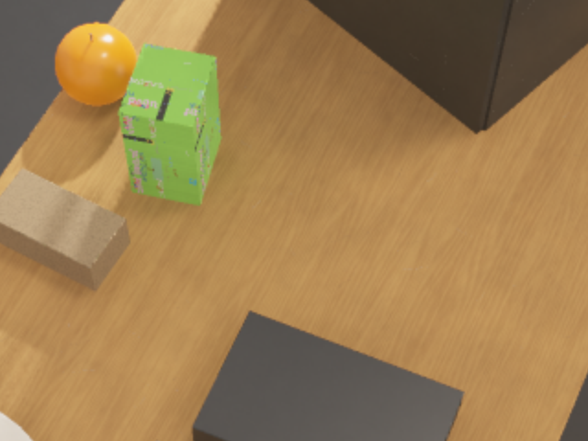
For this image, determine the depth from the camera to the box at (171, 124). 1.20 meters
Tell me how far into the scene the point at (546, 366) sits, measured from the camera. 1.22 meters
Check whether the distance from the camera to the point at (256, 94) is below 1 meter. No
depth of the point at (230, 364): 1.18 meters
